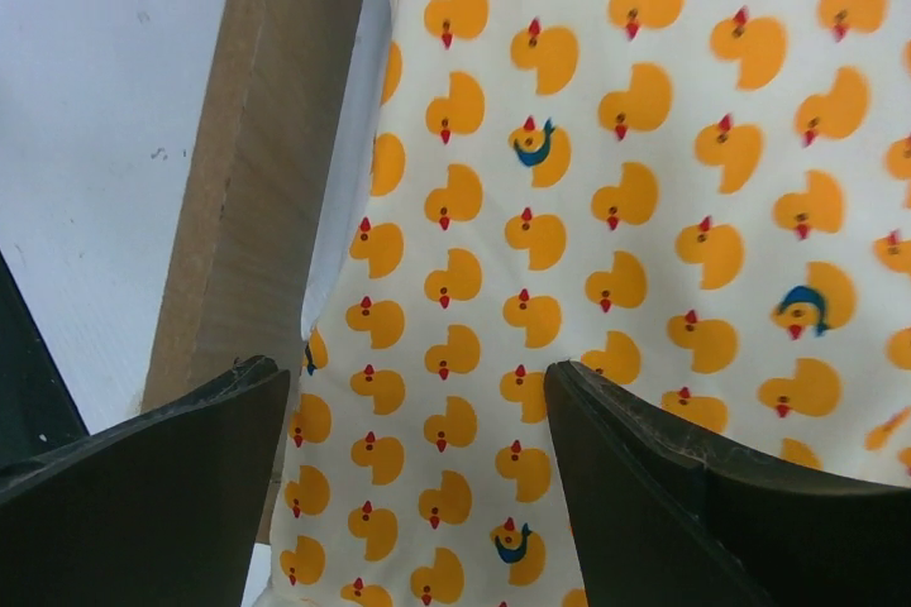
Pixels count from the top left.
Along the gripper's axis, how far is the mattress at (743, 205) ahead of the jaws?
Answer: Roughly 4.5 cm.
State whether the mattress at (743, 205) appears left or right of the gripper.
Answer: I'm going with right.
